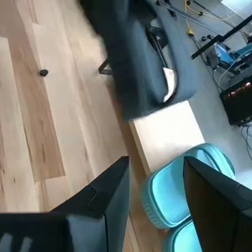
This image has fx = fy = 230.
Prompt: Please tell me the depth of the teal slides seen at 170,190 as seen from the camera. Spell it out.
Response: Thirteen inches.

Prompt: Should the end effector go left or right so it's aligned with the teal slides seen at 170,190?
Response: Right.

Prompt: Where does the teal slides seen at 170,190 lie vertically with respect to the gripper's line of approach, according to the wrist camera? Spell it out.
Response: Down: six inches.

